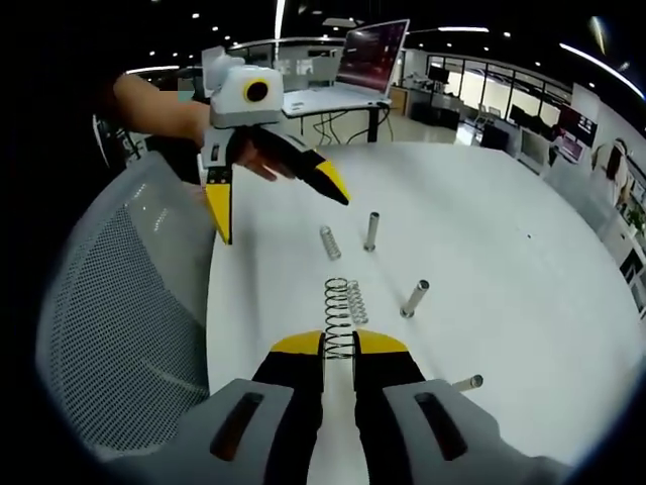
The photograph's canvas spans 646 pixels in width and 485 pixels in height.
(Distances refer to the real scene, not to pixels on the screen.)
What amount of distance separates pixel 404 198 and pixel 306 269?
239 millimetres

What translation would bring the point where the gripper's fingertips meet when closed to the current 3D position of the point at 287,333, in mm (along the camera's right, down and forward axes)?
(-50, 37, 78)

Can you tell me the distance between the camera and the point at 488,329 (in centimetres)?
19.3

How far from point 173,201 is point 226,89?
186 mm

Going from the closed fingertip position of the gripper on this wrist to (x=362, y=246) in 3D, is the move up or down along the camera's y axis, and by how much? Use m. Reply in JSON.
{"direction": "up", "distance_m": 0.051}

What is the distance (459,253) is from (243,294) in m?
0.309

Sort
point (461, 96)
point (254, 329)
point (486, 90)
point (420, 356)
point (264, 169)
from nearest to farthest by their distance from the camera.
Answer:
point (420, 356) → point (254, 329) → point (264, 169) → point (486, 90) → point (461, 96)

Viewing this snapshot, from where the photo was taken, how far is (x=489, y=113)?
11.064 feet

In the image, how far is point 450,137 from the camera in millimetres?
3488

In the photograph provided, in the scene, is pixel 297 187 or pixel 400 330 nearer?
pixel 400 330

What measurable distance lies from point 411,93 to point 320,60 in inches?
95.70

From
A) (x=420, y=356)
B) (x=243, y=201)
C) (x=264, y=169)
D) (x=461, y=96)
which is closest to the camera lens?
(x=420, y=356)

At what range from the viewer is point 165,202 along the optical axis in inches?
9.05

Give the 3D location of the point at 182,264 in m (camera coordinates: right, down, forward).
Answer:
(-0.197, 0.034, 0.232)

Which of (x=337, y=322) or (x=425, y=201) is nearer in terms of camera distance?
(x=337, y=322)

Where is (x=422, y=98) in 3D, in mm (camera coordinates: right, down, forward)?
(2069, -3184, 3805)

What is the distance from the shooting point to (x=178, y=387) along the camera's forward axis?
5.47 inches

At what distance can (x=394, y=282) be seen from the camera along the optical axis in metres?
0.252

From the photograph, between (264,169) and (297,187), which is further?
(297,187)

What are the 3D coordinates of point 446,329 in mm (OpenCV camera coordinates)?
(130, 103, 201)

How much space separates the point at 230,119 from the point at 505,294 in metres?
0.407

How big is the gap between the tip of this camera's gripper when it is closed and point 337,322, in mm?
93

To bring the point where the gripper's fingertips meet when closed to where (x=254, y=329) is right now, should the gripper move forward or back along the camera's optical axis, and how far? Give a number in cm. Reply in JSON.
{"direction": "forward", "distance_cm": 7.9}

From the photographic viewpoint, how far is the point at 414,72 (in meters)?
4.153

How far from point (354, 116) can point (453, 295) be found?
449.6 cm

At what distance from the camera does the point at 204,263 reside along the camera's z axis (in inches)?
10.73

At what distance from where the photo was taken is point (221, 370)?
0.546 ft
